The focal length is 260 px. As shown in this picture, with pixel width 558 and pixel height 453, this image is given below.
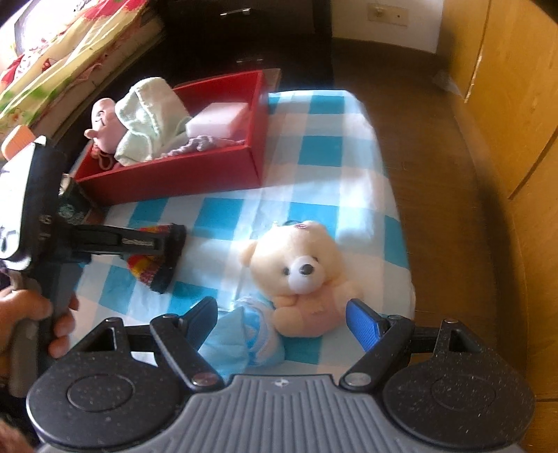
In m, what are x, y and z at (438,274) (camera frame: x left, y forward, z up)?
(-0.344, 0.492, -0.070)

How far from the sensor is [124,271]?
28.5 centimetres

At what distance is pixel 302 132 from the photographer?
34.3 centimetres

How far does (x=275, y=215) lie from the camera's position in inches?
11.41

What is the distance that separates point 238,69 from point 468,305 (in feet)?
3.160

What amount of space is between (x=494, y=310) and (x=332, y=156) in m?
0.512

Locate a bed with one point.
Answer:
[70,59]

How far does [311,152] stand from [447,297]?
1.380ft

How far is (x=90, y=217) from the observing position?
0.970 ft

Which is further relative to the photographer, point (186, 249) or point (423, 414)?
point (186, 249)

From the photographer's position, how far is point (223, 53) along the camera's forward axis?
680mm

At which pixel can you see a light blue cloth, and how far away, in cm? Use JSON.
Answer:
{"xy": [241, 342], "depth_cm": 18.5}

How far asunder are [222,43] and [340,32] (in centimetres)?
55.3

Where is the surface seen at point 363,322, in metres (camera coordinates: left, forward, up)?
(-0.036, 0.104, -0.034)

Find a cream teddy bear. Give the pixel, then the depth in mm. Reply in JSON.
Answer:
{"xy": [300, 275], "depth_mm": 195}

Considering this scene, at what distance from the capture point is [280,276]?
8.33 inches

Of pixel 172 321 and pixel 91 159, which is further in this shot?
pixel 91 159

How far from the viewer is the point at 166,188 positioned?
309 mm

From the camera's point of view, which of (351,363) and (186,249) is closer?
(351,363)

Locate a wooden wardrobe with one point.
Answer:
(506,105)

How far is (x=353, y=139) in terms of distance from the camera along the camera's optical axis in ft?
1.061
